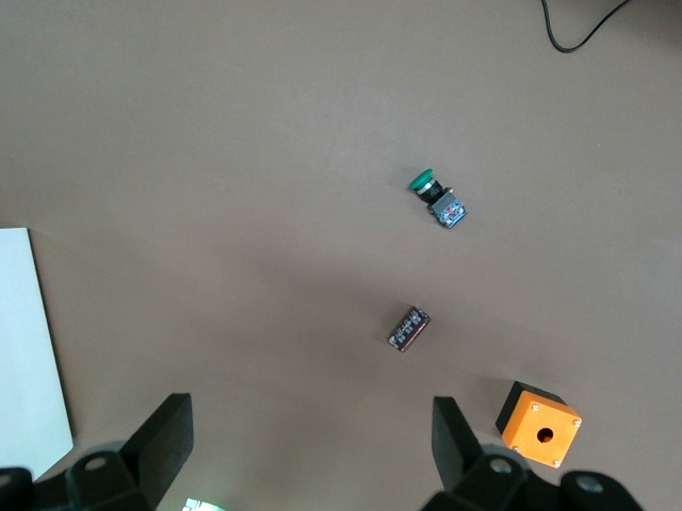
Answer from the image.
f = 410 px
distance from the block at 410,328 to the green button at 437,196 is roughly 18 cm
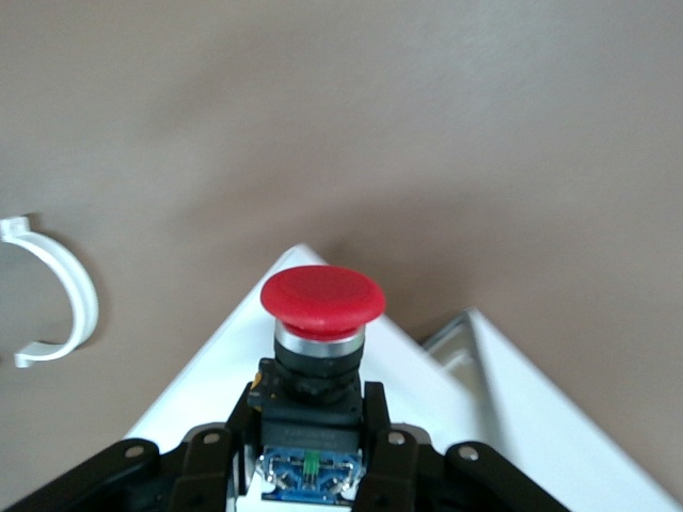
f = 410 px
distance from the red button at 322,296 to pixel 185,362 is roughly 43 cm
